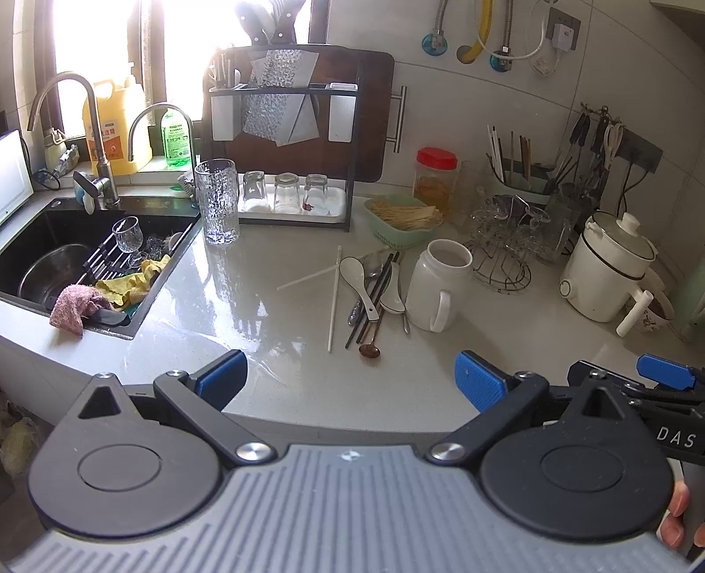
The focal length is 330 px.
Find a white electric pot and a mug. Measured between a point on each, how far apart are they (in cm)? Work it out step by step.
White electric pot: at (608, 263), depth ≈ 49.4 cm
Mug: at (441, 275), depth ≈ 45.4 cm
Offset in the image plane ≈ 36.5 cm
Depth offset = 49.4 - 45.4 = 4.0 cm
Total distance = √(offset in the image plane² + depth offset²) = √(36.5² + 4.0²) = 36.7 cm
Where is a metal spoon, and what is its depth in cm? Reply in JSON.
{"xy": [368, 351], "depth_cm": 47.1}
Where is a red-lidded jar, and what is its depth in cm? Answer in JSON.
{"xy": [436, 165], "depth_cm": 68.1}
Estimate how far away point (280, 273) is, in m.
0.592
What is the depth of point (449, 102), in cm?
66.7
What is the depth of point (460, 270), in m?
0.449
